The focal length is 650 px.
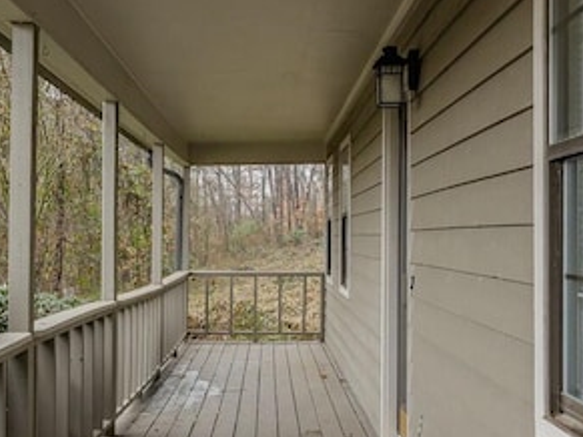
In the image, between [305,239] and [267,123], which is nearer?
[267,123]

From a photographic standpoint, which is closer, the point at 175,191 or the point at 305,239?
the point at 175,191

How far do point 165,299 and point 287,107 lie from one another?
7.21 feet

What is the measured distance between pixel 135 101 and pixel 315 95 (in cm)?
154

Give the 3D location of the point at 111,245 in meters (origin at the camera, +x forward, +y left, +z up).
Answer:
(4.31, 1.22, -0.19)

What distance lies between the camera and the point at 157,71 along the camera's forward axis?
4.73 m

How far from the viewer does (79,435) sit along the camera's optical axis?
3.38 m

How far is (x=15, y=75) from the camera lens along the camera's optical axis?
2.77m

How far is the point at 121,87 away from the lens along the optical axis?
14.8 ft

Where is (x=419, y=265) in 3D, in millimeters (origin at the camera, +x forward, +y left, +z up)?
(3045, -594, -223)

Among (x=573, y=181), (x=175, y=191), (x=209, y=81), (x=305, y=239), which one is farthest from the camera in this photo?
(x=305, y=239)

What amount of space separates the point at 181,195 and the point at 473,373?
6.32 m

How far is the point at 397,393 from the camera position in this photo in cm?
388

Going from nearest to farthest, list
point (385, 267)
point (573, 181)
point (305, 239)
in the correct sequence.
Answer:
point (573, 181)
point (385, 267)
point (305, 239)

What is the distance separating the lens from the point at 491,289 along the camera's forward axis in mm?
2104

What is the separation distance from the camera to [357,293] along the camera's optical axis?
522 centimetres

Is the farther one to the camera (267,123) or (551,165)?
(267,123)

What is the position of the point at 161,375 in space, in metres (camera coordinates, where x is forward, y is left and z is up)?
(6.05, 1.24, -1.50)

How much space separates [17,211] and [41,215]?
3597 mm

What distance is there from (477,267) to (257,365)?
4640 millimetres

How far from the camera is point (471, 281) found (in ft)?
7.57

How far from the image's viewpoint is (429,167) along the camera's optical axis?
9.59 feet

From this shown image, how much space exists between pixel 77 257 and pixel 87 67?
358 cm
